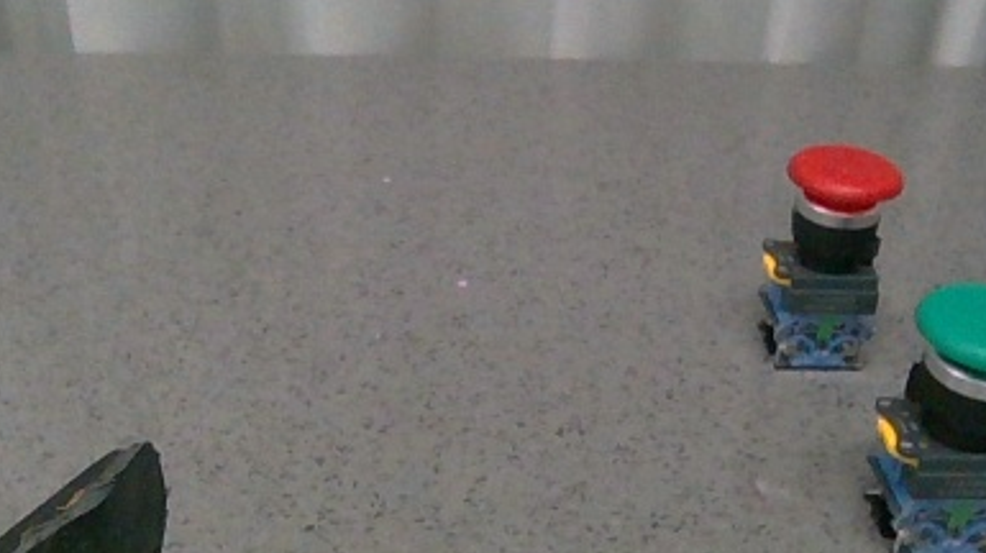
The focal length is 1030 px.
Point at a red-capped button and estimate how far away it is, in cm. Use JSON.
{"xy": [838, 175], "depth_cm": 34.2}
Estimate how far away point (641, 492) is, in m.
0.31
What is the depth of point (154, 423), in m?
0.34
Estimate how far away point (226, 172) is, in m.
0.52
